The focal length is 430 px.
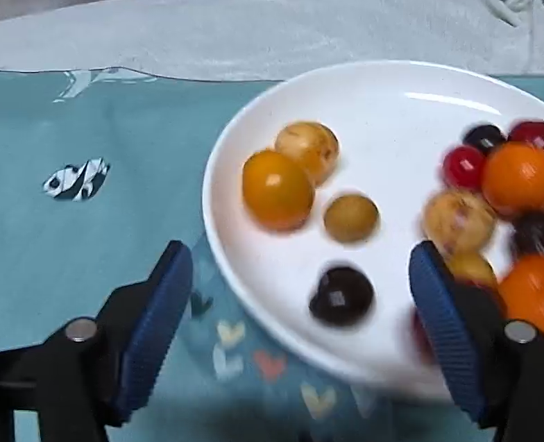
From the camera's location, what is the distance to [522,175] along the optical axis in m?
0.201

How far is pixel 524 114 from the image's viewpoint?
0.268 metres

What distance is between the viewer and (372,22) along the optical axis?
424mm

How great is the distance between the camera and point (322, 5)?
444 mm

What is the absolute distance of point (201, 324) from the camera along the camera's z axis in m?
0.198

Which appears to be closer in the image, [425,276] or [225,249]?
[425,276]

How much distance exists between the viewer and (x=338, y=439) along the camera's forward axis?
16.4 cm

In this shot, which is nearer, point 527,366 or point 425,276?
point 527,366

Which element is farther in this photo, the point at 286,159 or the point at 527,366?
the point at 286,159

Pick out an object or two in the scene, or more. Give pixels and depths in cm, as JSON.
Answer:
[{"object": "dark plum", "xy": [341, 295], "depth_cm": 17.9}]

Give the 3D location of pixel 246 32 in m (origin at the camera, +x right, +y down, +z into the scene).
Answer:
(-0.029, -0.196, 0.415)

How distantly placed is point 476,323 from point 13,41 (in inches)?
22.44

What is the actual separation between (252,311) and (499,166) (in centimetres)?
15.3

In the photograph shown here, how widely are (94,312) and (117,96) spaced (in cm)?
19.6

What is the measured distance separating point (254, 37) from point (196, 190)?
0.744ft

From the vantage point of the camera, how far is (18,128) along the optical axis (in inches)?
12.03

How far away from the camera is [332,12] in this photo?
1.432ft

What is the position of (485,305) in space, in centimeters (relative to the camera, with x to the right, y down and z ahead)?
(4.7, 2.1, 8.6)
